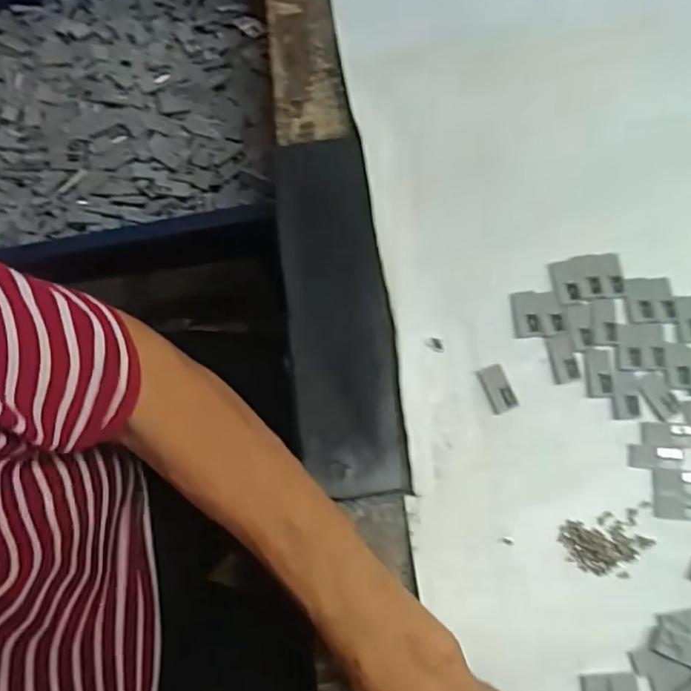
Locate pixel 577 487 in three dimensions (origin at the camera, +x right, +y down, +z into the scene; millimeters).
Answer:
(129, 82, 299)

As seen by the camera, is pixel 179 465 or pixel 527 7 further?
pixel 527 7

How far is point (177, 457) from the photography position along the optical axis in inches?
9.61

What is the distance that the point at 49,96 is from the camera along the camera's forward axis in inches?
21.61

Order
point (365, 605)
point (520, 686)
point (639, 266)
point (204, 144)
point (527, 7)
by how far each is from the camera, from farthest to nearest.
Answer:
point (204, 144)
point (527, 7)
point (639, 266)
point (520, 686)
point (365, 605)

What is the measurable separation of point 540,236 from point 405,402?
0.436 feet

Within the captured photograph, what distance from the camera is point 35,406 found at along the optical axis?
0.21 metres

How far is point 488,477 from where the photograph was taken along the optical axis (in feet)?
0.99

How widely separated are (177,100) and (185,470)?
1.297 ft

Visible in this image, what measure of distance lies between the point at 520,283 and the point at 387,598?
0.657ft

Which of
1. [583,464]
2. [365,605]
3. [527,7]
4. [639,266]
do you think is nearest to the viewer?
[365,605]

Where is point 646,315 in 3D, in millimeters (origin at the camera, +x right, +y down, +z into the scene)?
(176, -13, 330)

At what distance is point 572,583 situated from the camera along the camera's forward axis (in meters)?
0.28

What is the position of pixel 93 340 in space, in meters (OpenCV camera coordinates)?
(-0.104, 0.001, 0.233)

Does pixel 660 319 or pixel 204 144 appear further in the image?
pixel 204 144

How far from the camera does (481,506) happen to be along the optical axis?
29.5 centimetres

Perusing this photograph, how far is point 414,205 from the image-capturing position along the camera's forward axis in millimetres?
355

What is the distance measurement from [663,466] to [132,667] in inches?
12.39

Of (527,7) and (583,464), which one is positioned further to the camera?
(527,7)

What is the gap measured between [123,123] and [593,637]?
1.724 ft

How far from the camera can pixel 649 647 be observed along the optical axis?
268 millimetres

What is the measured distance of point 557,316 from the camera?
330 mm

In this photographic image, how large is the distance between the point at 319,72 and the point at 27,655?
371mm
